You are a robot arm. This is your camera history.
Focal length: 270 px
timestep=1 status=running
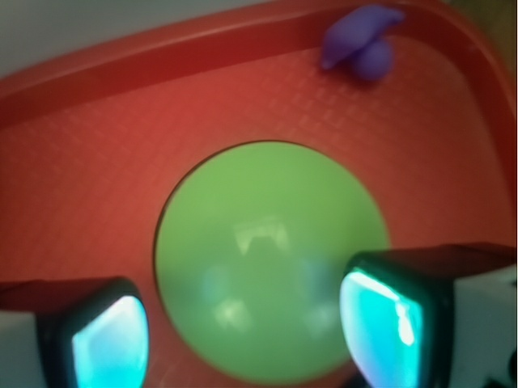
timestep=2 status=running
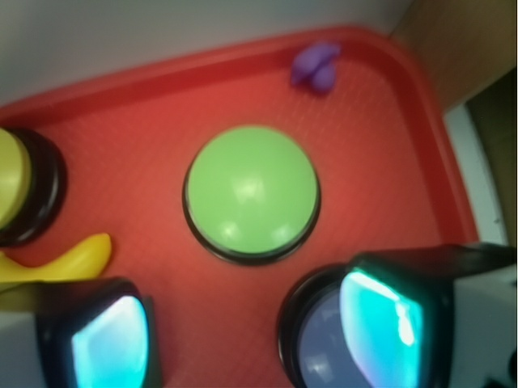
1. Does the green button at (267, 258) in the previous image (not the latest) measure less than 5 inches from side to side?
Yes
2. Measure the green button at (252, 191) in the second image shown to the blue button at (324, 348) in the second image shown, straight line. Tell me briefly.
Close to 3.5 inches.
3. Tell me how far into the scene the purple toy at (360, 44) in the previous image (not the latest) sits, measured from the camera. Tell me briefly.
4.0 inches, roughly.
